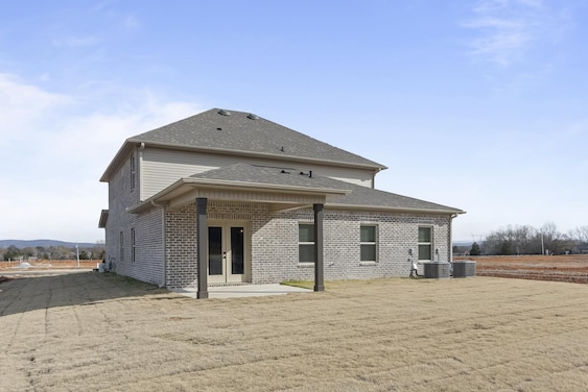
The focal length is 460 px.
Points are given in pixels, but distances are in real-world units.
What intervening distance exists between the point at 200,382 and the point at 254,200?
794 cm

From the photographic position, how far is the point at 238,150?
17.3 m

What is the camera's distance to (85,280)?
19.0m

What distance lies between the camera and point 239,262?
15.7m

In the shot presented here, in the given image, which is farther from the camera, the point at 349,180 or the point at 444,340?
the point at 349,180

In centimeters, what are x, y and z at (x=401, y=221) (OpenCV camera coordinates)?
(443, 106, 1898)

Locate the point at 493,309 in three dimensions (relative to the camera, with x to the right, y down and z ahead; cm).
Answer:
(435, 248, 1007)

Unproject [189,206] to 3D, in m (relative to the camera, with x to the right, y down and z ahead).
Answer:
(-3.37, 0.36, 14.66)

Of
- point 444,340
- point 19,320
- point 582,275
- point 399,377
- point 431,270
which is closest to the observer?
point 399,377

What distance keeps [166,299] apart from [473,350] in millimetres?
7735

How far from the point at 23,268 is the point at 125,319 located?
3332 cm

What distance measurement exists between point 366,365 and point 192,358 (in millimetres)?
2259

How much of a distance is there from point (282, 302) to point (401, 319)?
3.29 m

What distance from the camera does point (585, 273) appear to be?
24956 millimetres

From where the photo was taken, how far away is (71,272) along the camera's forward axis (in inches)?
1119

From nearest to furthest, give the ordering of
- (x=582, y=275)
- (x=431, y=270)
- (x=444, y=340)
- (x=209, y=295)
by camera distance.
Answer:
(x=444, y=340) → (x=209, y=295) → (x=431, y=270) → (x=582, y=275)

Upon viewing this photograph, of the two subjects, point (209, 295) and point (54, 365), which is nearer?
point (54, 365)

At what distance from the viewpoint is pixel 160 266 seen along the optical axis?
14.4 meters

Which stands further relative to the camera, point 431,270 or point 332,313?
point 431,270

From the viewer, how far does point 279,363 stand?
18.8ft

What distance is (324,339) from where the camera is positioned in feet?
23.1

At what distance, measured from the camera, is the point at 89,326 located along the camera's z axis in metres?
8.30

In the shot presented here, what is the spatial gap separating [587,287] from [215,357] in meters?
14.1
